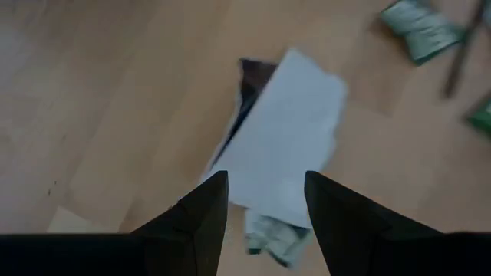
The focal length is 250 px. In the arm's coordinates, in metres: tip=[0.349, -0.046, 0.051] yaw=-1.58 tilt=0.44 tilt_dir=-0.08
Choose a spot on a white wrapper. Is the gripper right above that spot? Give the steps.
White wrapper: pixel (288, 142)
Spot straight below the gripper: (261, 177)
Gap right in the image ≈ 0.017 m
Gap up in the image ≈ 0.023 m
Image right, in the arm's axes = (cos(yaw), sin(yaw)) = (cos(-1.58), sin(-1.58)) = (-0.009, -1.000)
Image up, in the arm's axes = (-sin(yaw), cos(yaw)) = (1.000, -0.009)
Move = gap right × image right + gap up × image up = 0.017 × (-0.009, -1.000) + 0.023 × (1.000, -0.009) = (0.023, -0.017) m
Target = tip + move = (0.349, -0.046) + (0.023, -0.017) = (0.372, -0.063) m
Distance to move = √(0.023² + (-0.017)²) = 0.029 m
Lined up (within 0.02 m)? 0.029 ≥ 0.02, so no
